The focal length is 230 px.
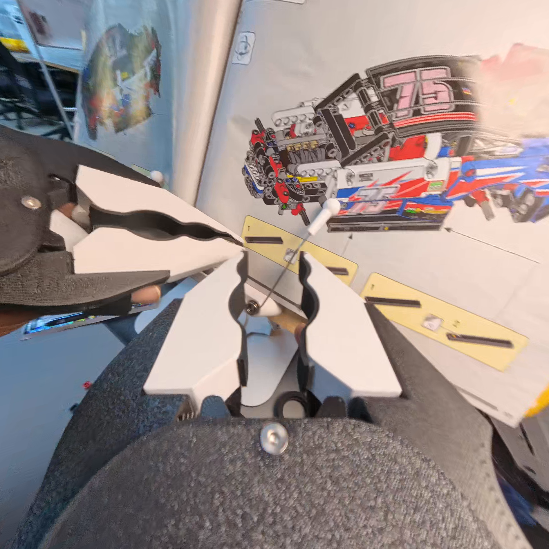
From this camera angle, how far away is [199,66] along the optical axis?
0.512 feet

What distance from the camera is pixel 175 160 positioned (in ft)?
0.581

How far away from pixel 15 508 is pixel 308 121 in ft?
1.250

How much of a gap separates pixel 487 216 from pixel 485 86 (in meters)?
0.060

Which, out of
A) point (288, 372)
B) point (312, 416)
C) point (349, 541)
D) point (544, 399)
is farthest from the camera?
point (288, 372)

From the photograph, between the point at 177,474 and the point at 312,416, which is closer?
the point at 177,474

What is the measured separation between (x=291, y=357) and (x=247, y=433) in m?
0.284

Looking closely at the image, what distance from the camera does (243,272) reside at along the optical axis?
0.402ft

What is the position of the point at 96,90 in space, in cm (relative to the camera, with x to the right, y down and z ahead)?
(-18.3, -18.8, 24.0)

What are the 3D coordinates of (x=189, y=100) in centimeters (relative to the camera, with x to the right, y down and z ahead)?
(-6.0, -12.1, 16.4)

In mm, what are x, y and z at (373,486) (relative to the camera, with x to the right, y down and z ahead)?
(18, 39, 43)

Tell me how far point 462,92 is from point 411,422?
14.8 centimetres

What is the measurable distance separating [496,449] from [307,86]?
0.303 metres

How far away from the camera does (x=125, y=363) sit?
0.069 m

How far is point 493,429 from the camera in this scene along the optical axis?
0.189 m

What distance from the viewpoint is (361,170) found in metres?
0.134

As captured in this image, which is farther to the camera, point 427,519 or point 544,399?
point 544,399

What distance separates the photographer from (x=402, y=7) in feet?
0.368

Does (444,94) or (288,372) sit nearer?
(444,94)

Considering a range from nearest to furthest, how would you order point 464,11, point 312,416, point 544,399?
1. point 464,11
2. point 544,399
3. point 312,416

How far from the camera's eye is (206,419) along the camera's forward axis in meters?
0.053

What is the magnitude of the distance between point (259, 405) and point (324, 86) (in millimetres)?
300

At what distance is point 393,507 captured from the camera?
0.133ft
